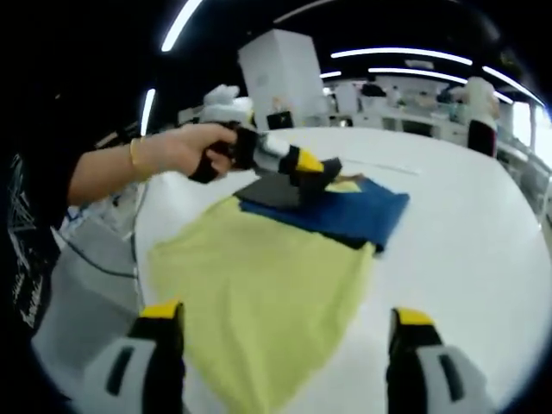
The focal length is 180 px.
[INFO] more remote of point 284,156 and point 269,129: Point 269,129
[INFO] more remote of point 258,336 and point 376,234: Point 376,234
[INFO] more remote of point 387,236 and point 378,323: Point 387,236
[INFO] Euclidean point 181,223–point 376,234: 15.4in
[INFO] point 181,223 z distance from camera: 14.7in
